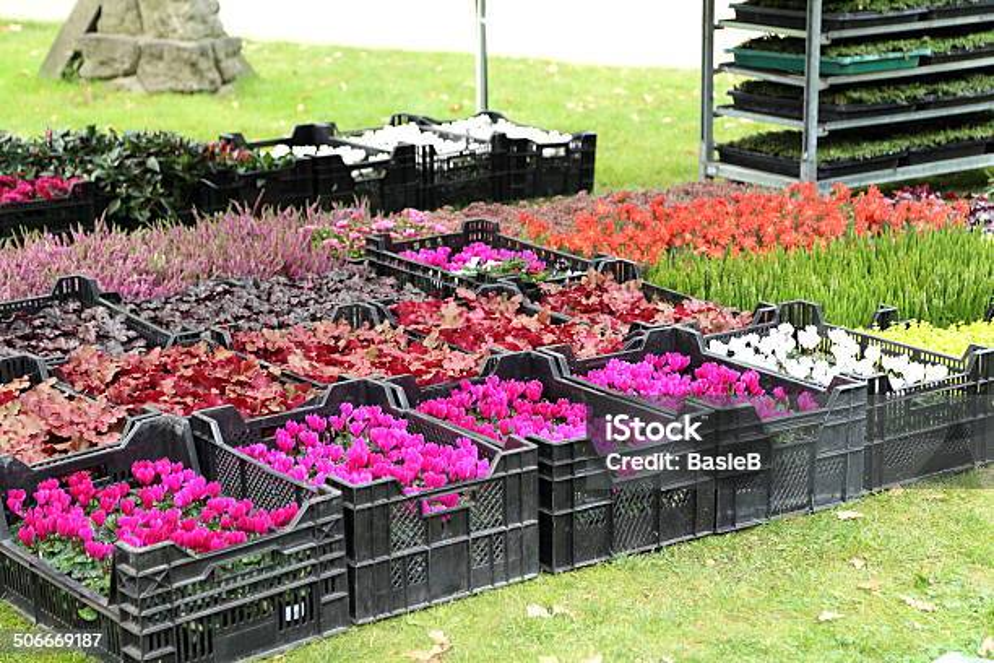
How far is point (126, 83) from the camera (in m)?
17.562
